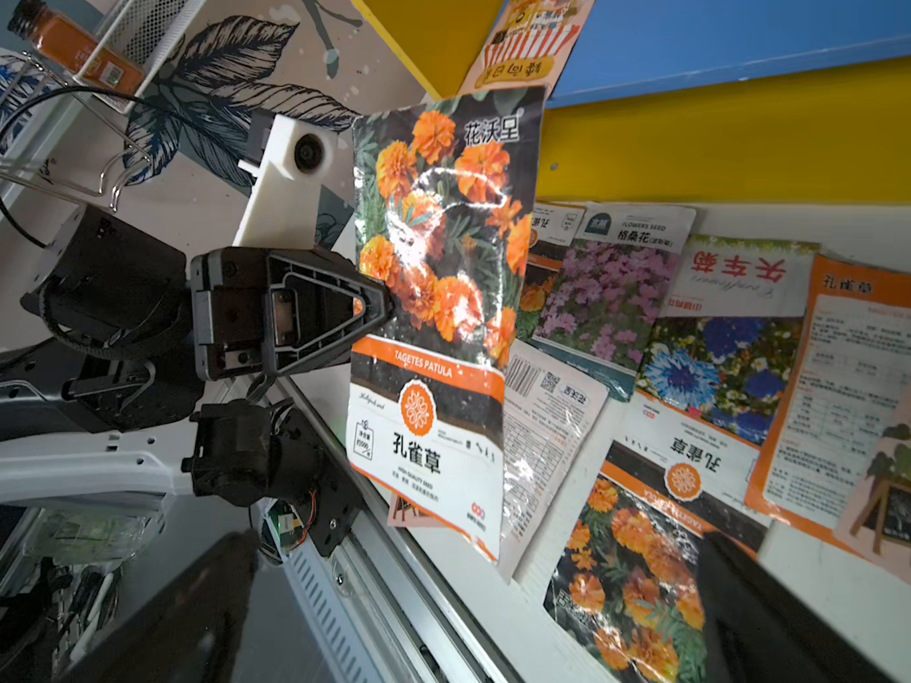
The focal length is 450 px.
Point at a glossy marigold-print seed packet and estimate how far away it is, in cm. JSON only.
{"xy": [447, 158], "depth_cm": 19.2}
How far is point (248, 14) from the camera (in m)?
0.64
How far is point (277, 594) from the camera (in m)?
0.52
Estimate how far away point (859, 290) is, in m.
0.31
